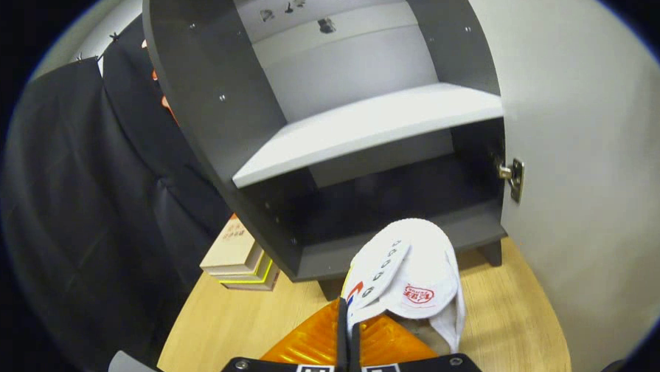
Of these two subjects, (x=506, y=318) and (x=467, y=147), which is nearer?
(x=506, y=318)

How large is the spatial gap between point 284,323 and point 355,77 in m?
0.569

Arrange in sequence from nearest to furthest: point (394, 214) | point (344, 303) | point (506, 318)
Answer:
point (344, 303)
point (506, 318)
point (394, 214)

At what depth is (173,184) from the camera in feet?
2.840

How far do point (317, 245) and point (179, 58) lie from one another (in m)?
0.385

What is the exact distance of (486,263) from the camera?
1.087ft

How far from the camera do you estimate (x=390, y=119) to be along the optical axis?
0.257 metres

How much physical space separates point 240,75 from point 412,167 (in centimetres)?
40.2

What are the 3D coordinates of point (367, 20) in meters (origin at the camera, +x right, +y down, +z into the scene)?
(0.064, -0.381, 0.367)

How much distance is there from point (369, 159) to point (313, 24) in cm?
36.9

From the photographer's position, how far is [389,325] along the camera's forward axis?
98 mm

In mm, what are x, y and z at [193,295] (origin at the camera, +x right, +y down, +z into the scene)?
(-414, 358, 562)

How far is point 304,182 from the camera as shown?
501 mm

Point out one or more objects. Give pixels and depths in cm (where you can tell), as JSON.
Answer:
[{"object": "dark shoe cabinet", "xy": [313, 147], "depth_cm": 26.0}, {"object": "metal hinge", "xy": [511, 177], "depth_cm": 22.6}, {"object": "pale shelf", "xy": [372, 129], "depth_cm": 24.6}, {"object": "open door", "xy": [594, 162]}, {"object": "wooden floor", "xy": [225, 325], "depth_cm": 42.5}, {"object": "white shoe", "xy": [413, 281]}]

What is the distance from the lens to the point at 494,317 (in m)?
0.242

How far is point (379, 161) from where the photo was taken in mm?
543

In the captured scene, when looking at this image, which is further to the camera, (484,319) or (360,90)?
(360,90)

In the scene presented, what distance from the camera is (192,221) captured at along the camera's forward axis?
904 millimetres
